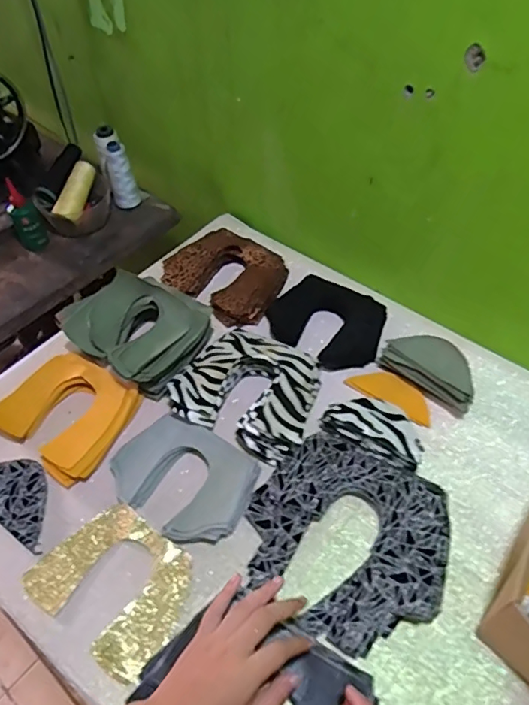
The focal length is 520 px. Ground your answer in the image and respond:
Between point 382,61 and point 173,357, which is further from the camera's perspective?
point 173,357

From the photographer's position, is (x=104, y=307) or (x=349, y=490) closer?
(x=349, y=490)

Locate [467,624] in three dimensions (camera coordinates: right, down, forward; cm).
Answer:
(19.3, 26.0, 49.2)

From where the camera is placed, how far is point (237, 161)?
0.80 metres

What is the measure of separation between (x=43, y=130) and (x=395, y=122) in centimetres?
84.1

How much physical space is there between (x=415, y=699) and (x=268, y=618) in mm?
159

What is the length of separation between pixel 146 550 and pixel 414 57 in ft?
1.90

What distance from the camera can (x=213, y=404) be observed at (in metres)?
0.61

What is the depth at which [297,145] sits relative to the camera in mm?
700

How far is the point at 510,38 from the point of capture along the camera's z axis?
0.46 meters

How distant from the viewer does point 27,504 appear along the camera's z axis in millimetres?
573

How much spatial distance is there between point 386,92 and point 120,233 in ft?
1.62

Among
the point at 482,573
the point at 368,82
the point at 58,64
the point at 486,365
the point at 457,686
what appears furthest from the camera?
the point at 58,64

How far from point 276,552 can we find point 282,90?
55.4cm

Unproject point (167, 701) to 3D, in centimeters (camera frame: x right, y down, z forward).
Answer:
(-7.3, 26.2, 38.7)

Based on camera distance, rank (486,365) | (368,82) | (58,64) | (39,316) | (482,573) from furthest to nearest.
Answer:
1. (58,64)
2. (39,316)
3. (486,365)
4. (368,82)
5. (482,573)

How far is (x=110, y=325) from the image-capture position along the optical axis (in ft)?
2.23

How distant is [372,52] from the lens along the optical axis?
547 mm

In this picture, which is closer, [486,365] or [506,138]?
[506,138]

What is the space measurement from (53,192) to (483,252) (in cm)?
65.6

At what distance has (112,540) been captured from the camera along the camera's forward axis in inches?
21.67

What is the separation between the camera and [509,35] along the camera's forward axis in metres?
0.46

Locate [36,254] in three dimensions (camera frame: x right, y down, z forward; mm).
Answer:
(-375, -161, 848)
